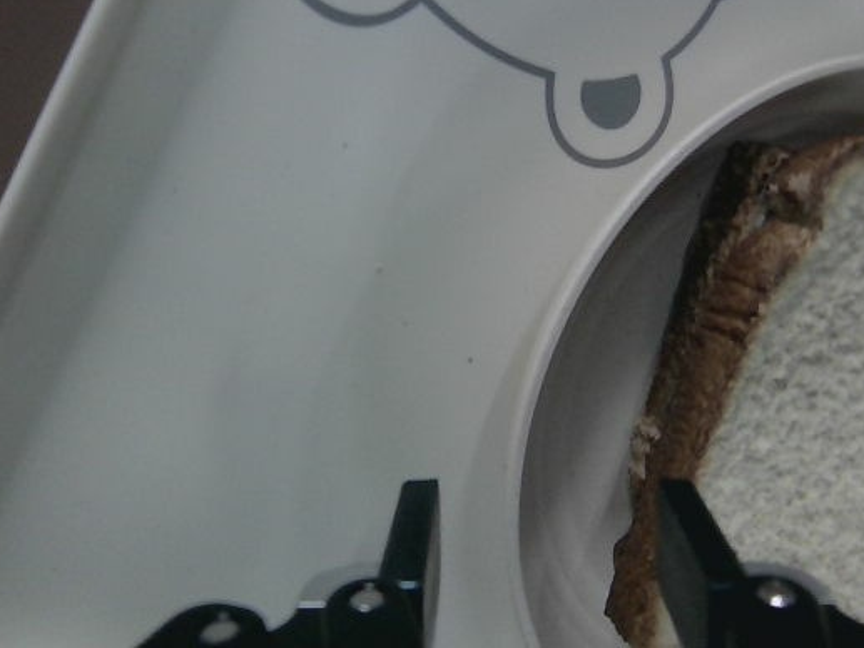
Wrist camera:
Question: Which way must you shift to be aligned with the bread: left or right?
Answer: right

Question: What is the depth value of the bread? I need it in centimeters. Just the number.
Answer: 18.3

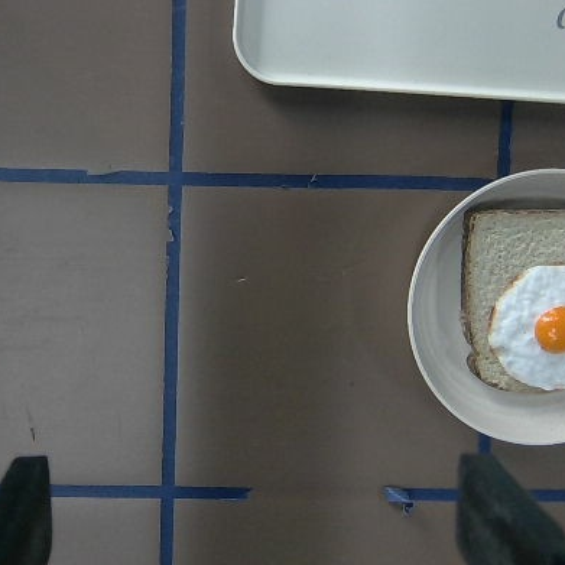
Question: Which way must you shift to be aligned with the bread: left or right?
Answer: right

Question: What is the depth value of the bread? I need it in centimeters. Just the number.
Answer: 47.3

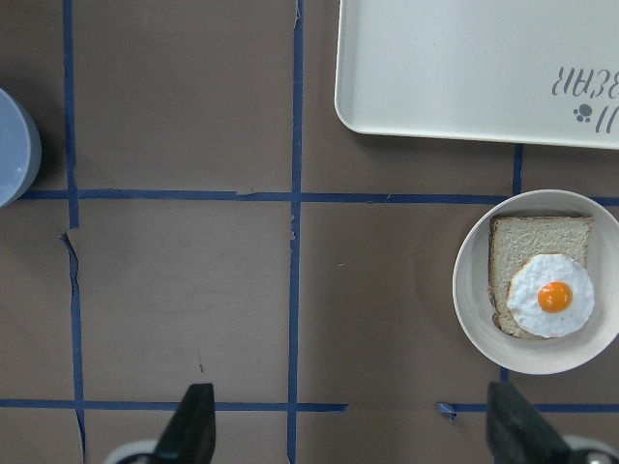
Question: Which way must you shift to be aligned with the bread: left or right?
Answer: right

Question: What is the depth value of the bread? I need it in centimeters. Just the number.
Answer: 47.2

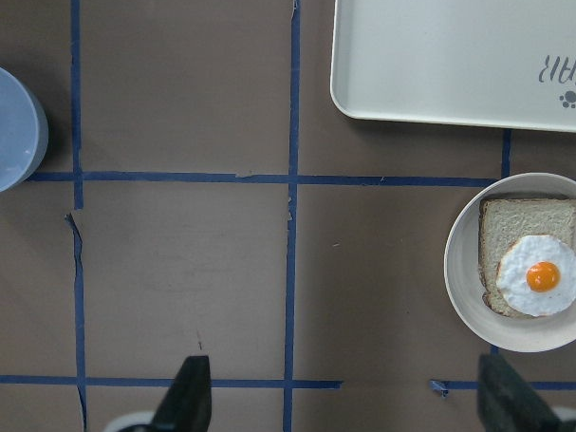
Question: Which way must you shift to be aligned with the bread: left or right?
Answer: right

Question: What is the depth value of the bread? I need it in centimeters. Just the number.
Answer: 48.0

